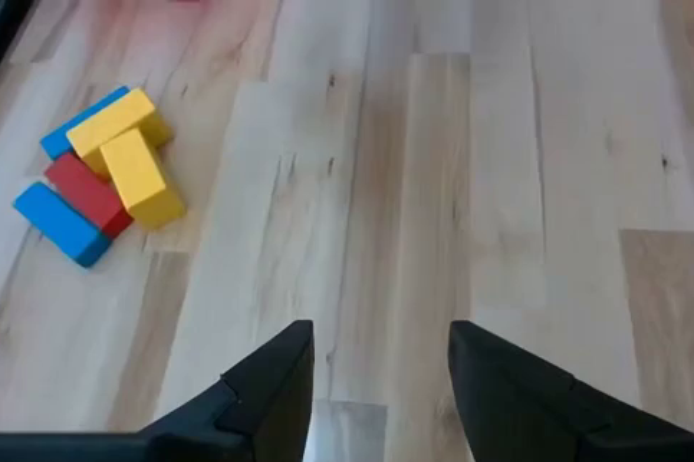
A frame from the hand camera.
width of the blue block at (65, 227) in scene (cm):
2.4
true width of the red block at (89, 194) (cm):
2.5
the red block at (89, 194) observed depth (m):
0.320
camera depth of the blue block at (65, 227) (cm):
31.2
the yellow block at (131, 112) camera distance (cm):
32.7
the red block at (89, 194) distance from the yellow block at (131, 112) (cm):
6.5
